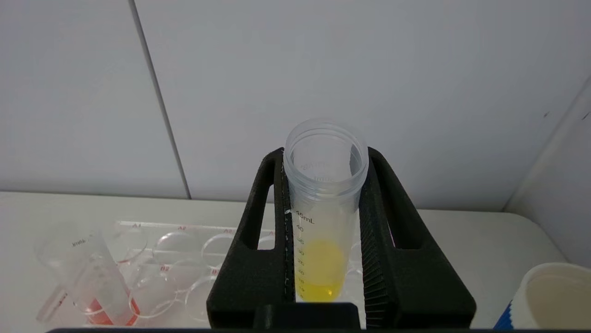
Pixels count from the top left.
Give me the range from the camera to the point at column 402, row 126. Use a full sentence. The estimated depth of the point at column 402, row 126 from the camera is 0.308 m.
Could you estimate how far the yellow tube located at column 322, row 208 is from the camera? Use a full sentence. The picture puts the yellow tube located at column 322, row 208 at a depth of 0.109 m.
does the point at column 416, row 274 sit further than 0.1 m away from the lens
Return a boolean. False
